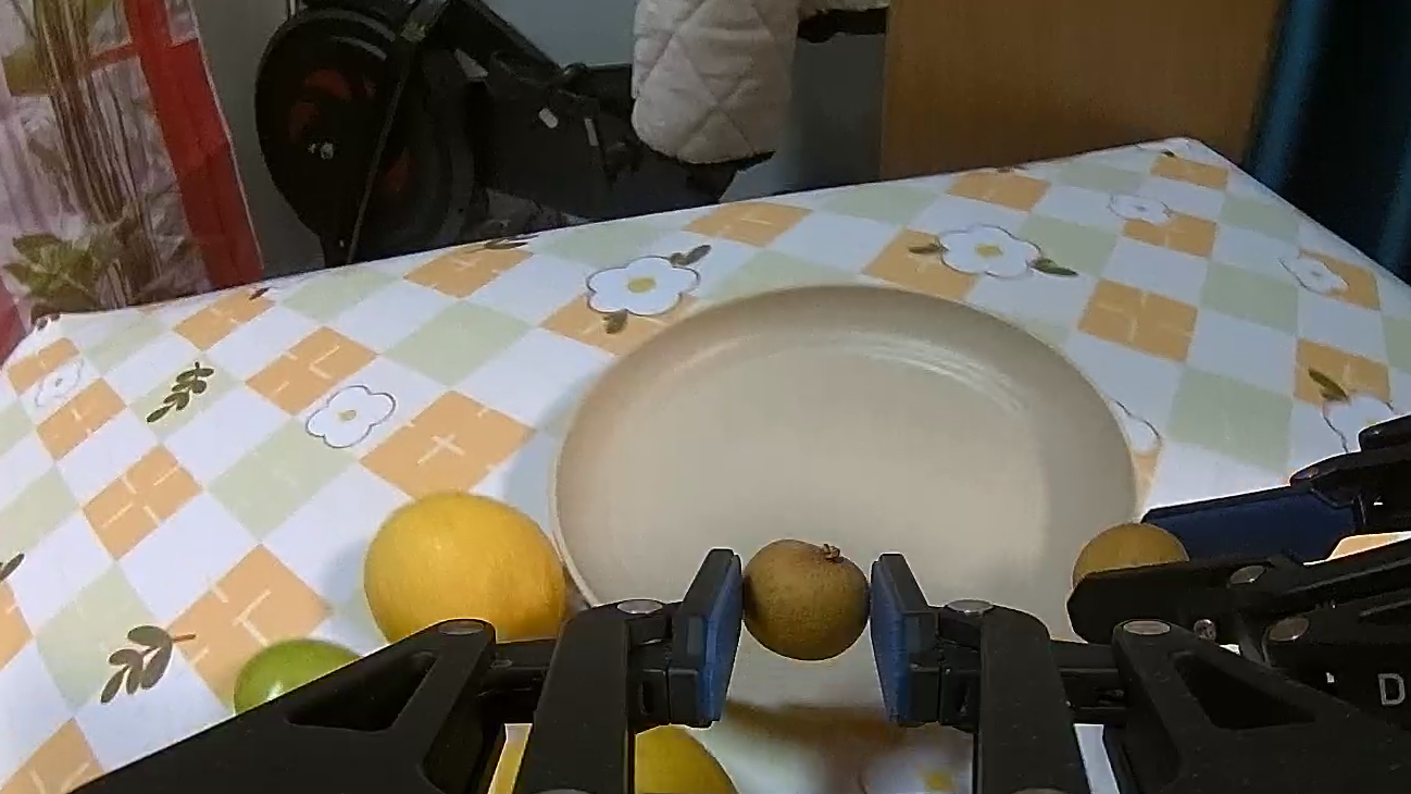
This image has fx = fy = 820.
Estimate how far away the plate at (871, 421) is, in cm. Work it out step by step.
Real size ≈ 19.5 cm
Edge pixels: (568, 432), (1135, 473)
Size in pixels = √((1135 − 568)² + (473 − 432)²) = 568 px
Distance = focal length × real size ÷ size in pixels = 820 × 19.5 ÷ 568 = 28.2 cm
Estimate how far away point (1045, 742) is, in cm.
7.0
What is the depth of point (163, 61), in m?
0.71
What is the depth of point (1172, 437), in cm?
30.4
